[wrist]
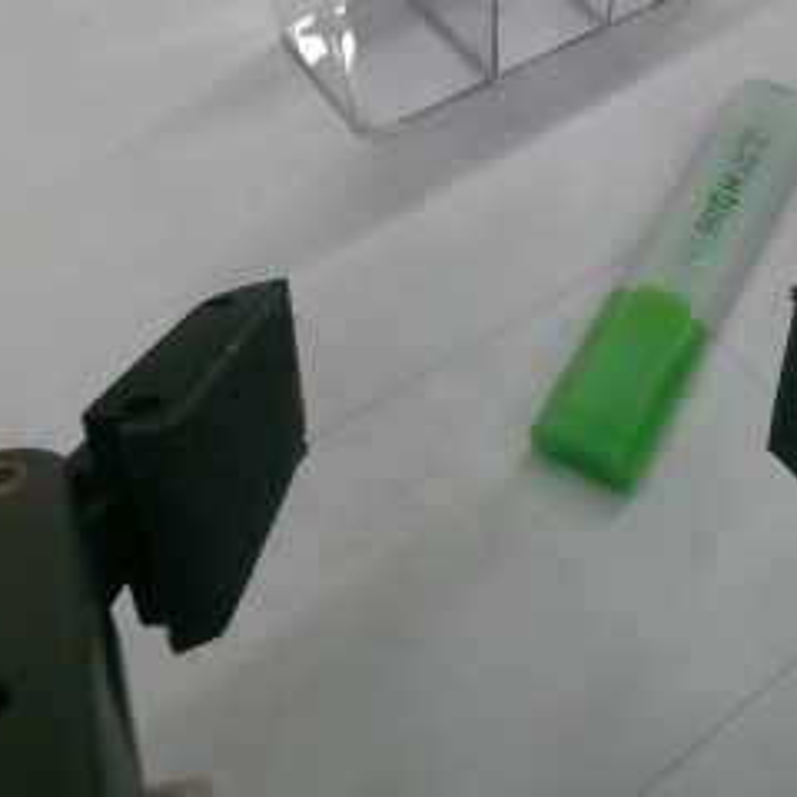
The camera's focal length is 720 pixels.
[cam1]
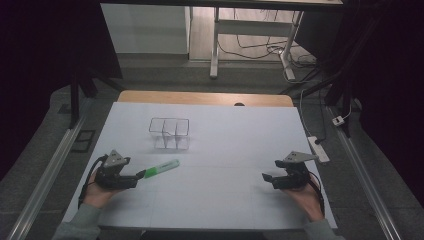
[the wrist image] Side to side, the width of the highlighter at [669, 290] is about 2.5 cm.
